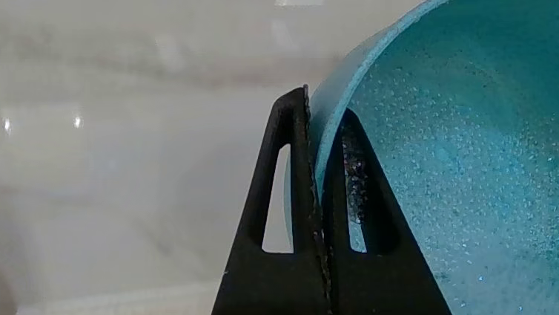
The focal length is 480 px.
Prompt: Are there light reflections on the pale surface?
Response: Yes, small bright glints.

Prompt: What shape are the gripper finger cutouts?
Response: Tall and tapered, narrower at the top.

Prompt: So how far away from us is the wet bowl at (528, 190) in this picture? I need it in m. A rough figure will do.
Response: 0.18

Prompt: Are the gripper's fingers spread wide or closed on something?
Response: The fingers are closed on the rim of a blue bowl.

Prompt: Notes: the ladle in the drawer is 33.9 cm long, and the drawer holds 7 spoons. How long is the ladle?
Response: The ladle is 33.9 cm long.

